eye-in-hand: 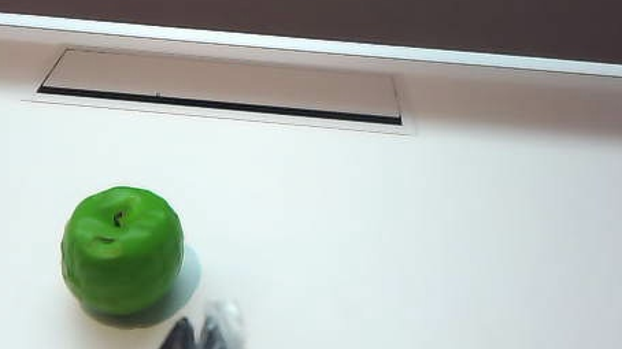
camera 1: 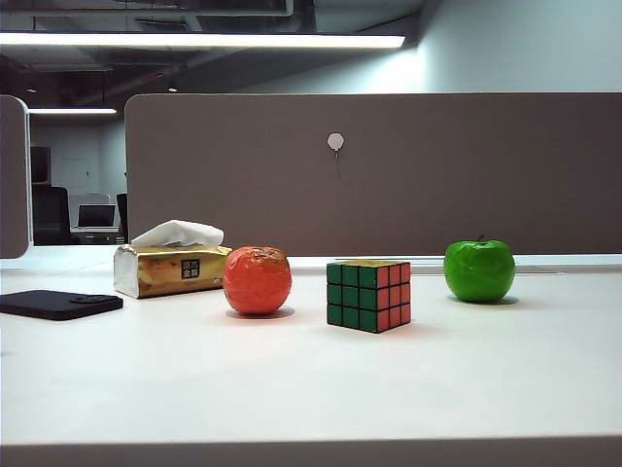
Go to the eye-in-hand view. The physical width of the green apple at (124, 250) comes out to 3.0 inches.
